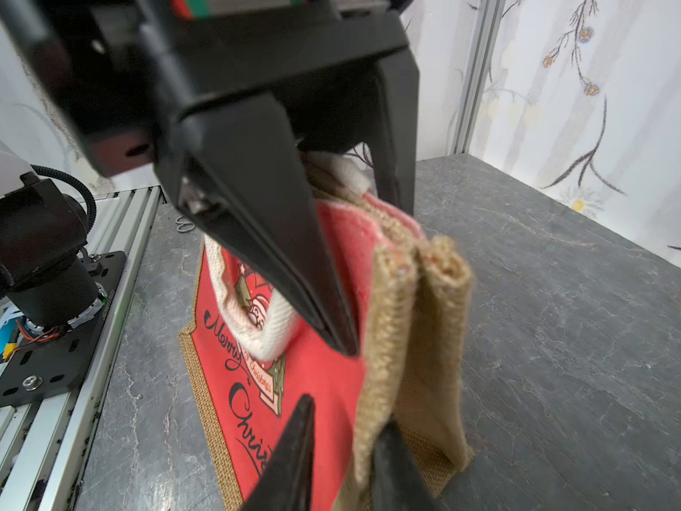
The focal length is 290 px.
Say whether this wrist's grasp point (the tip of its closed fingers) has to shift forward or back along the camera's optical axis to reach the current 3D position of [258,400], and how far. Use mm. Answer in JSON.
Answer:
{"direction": "forward", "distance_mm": 87}

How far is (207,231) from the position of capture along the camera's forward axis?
3.61 inches

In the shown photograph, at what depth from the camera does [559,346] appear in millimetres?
308

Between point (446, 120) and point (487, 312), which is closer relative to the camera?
point (487, 312)

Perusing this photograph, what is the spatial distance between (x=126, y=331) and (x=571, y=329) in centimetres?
50.3

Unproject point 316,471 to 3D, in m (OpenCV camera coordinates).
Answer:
(-0.009, 0.071, 0.103)

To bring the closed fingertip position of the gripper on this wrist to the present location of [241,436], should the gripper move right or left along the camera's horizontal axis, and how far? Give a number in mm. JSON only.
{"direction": "left", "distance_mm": 74}

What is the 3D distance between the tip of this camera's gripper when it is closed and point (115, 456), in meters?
0.255

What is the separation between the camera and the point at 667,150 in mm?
415

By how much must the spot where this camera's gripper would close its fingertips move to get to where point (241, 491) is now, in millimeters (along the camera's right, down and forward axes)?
(-72, 113, 117)

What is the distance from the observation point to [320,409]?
107 mm

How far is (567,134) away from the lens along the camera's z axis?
1.739 feet

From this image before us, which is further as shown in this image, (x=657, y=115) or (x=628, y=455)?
(x=657, y=115)

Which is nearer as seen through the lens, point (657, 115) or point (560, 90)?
point (657, 115)

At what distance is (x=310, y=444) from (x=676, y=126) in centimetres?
61.6

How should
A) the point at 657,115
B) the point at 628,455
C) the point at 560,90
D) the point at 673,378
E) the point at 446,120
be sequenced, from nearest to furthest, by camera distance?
the point at 628,455
the point at 673,378
the point at 657,115
the point at 560,90
the point at 446,120

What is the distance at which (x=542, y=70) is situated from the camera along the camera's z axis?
21.64 inches

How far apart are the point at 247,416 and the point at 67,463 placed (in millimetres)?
160

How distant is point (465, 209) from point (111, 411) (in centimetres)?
55.0

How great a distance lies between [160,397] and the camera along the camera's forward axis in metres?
0.273

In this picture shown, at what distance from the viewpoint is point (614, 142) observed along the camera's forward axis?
1.538 ft

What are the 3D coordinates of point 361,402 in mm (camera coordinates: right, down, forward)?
(6, 35, 75)

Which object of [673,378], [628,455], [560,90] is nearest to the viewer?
[628,455]

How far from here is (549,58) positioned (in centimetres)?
53.6

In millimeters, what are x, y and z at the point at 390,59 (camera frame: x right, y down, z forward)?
(15, -55, 85)

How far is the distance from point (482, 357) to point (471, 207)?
0.306 metres

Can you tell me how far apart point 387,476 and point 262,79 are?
85 millimetres
